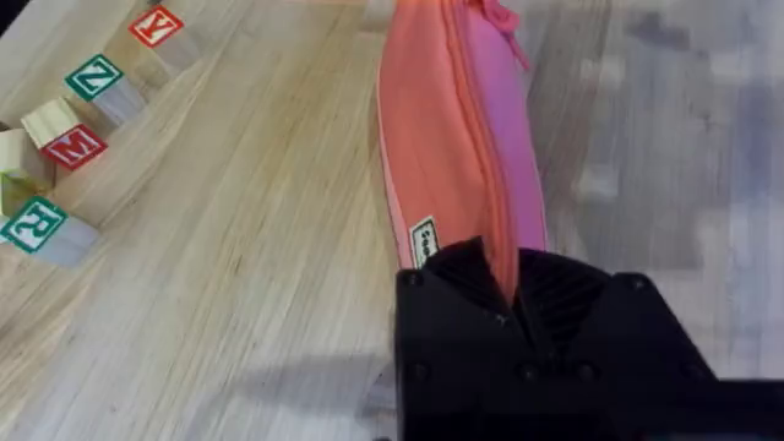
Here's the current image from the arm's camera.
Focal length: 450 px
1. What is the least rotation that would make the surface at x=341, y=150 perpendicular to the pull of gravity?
0°.
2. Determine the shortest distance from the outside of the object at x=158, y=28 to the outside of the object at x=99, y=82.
2.5 cm.
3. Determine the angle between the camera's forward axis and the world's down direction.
23°.
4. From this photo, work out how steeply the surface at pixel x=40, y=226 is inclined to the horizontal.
4°.
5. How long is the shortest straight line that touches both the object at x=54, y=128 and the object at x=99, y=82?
1.0 cm.
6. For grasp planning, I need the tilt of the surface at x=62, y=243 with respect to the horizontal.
87°.
